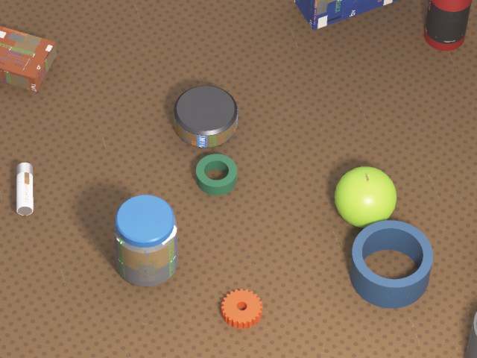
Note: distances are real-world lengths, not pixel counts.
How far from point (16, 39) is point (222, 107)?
1.008 ft

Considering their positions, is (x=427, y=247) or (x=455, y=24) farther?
(x=455, y=24)

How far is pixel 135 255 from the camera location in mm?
2049

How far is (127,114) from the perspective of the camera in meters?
2.271

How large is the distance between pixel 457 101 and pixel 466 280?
0.951 ft

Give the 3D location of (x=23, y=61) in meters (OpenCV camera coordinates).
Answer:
(-0.292, -0.159, 2.285)

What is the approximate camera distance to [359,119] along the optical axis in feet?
7.452

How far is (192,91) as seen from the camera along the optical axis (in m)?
2.251

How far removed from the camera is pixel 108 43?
7.694ft

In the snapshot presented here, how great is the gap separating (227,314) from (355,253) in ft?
0.576

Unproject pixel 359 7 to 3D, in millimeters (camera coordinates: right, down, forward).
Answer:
(171, -242, 2371)

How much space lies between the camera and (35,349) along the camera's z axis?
205.2 cm

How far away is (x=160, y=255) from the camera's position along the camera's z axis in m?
2.055

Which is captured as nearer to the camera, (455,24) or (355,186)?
(355,186)

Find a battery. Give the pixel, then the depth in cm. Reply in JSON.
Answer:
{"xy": [24, 189], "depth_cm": 216.9}

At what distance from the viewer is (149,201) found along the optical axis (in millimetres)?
2063

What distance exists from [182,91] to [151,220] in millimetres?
304

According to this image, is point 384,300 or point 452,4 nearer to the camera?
point 384,300
